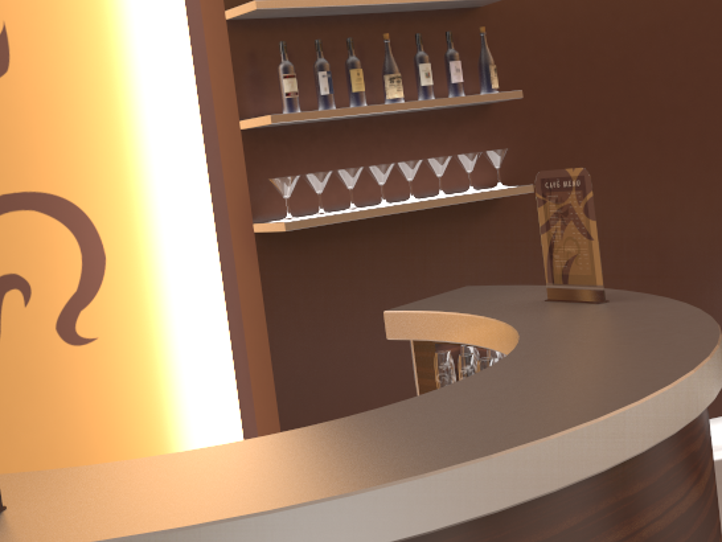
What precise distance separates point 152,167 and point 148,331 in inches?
29.3

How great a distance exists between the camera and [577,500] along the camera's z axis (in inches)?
86.4

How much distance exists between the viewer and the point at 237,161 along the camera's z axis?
4.82m

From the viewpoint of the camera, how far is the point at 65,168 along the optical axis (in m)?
5.07

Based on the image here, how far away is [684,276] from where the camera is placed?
5801mm

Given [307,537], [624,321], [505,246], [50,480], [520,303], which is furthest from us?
[505,246]

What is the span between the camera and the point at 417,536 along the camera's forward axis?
76.6 inches

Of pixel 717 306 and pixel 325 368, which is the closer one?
pixel 325 368

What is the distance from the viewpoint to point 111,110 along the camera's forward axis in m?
5.22

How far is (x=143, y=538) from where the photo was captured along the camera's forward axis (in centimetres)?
182

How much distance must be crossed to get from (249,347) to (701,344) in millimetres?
2604

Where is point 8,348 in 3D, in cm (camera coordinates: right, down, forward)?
(-145, 32, 489)

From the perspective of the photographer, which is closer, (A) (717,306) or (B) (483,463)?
(B) (483,463)

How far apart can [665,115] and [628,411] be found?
3.78m

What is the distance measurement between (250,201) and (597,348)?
7.38 ft

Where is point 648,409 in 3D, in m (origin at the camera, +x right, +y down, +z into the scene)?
(0.56, 0.27, 2.27)

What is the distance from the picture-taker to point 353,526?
6.23 ft

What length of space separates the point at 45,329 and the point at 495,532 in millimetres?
3328

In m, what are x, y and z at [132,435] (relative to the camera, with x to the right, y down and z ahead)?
(-1.01, 0.73, 5.28)

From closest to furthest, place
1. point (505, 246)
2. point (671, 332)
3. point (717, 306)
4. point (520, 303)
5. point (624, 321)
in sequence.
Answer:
1. point (671, 332)
2. point (624, 321)
3. point (520, 303)
4. point (505, 246)
5. point (717, 306)

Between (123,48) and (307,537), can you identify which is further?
(123,48)

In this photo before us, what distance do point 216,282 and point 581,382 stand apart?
3.33 m

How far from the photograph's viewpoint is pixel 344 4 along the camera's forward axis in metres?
4.73
